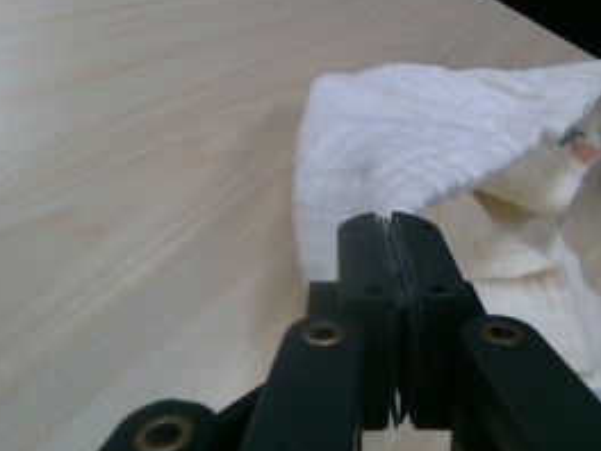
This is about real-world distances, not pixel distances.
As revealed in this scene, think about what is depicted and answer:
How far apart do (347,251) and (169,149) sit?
0.164m

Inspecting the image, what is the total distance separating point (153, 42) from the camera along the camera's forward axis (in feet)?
0.955

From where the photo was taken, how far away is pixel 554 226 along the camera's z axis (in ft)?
0.809

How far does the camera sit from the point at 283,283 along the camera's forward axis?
0.202 metres

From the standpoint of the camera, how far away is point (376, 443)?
0.168m

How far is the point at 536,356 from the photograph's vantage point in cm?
6.4

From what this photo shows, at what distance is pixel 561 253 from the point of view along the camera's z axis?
242 mm

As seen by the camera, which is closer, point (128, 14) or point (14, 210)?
point (14, 210)

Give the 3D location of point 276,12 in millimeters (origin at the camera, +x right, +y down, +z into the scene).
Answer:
(-17, -154, 359)

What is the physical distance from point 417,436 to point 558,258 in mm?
125

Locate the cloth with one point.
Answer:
(447, 156)

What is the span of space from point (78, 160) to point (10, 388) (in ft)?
0.327

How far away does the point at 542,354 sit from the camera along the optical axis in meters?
0.064

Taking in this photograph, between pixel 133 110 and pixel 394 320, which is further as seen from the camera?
pixel 133 110

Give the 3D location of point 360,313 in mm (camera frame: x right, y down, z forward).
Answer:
(10, 14, 79)

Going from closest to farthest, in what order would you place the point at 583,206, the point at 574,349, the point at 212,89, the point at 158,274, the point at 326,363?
the point at 326,363 → the point at 158,274 → the point at 574,349 → the point at 212,89 → the point at 583,206

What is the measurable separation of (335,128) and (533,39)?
379 mm

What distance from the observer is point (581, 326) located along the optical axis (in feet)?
0.726
